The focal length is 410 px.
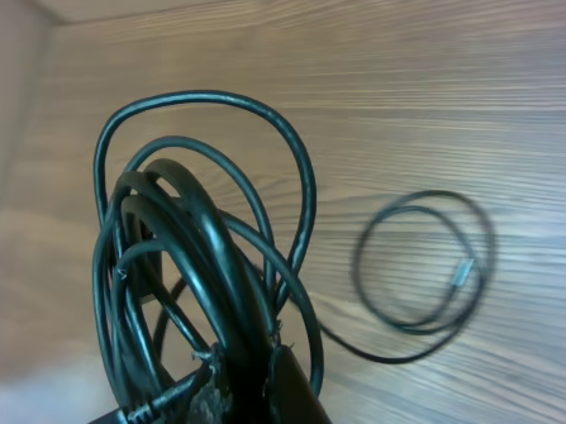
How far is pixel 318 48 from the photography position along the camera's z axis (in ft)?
1.671

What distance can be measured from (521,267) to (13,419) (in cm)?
74.6

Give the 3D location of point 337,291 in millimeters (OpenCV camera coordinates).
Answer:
(57, 84, 436)

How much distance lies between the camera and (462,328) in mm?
377

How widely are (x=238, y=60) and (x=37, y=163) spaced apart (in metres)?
0.449

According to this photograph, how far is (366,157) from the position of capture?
0.451 metres

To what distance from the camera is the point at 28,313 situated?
0.665 meters

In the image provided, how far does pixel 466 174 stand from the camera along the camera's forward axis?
403 mm

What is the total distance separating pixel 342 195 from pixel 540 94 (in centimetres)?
20.6

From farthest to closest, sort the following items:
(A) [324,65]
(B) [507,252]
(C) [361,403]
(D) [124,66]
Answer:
(D) [124,66], (A) [324,65], (C) [361,403], (B) [507,252]

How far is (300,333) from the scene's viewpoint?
44.4 centimetres

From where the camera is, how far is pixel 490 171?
0.393m

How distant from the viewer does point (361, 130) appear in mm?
461

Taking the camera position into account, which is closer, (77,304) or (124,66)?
(77,304)

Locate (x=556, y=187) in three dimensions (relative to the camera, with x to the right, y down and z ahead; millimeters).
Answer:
(238, -21, 367)

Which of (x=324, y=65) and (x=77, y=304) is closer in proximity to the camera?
(x=324, y=65)

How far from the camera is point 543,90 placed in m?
0.388

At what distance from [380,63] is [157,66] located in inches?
14.13

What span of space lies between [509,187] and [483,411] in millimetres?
199

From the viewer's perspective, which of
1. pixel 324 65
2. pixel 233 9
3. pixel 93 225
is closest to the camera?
pixel 324 65

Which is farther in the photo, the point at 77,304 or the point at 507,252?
the point at 77,304

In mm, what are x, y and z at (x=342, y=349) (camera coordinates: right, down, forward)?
(60, 141, 421)

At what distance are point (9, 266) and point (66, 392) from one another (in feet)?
0.908
